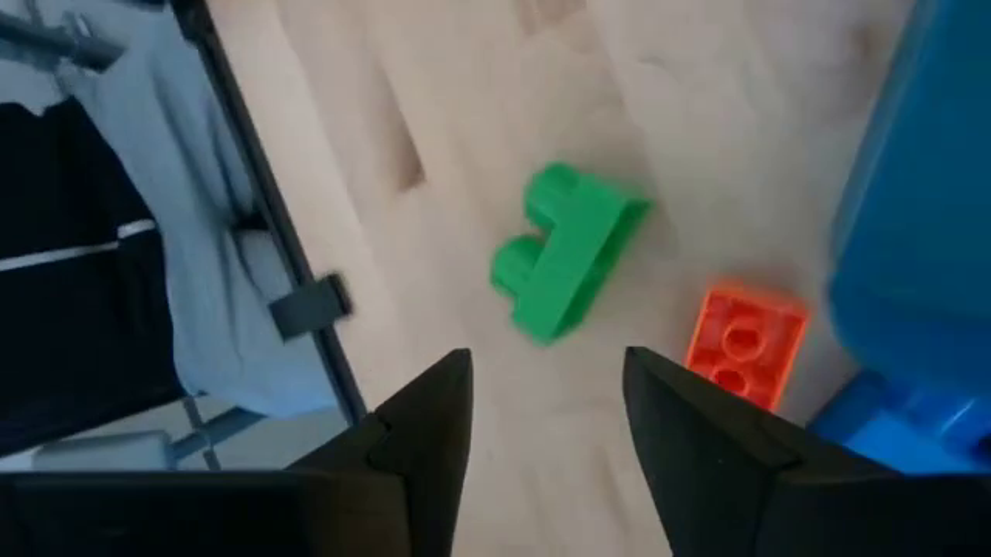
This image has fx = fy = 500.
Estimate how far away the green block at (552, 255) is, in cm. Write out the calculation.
Real span: about 6.3 cm
Opposite edges: (512, 321), (602, 177)
Apparent span = sqrt((602 - 512)^2 + (321 - 177)^2) = 170 px
Distance from the camera = focal length * real span / apparent span = 500 * 6.3 / 170 = 18.5 cm
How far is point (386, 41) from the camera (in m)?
0.225
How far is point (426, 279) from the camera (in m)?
0.244
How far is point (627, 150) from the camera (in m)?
0.190
